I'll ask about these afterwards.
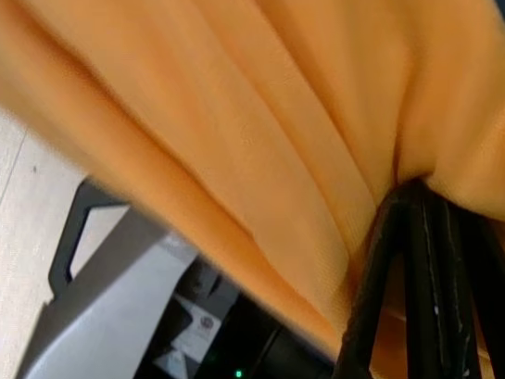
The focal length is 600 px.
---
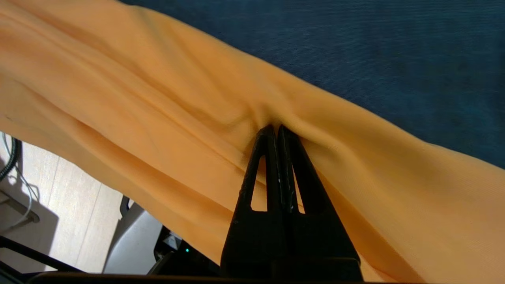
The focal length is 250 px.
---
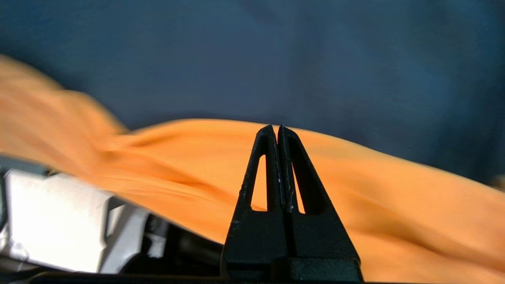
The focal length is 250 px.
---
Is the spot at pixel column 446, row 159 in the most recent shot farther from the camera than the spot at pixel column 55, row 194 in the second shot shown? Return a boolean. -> false
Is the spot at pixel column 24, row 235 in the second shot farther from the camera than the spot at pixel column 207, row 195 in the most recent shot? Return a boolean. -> true
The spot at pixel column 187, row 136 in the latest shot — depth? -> 22.8 cm
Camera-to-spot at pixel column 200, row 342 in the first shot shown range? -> 62.9 cm
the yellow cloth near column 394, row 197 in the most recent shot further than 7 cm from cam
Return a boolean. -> true
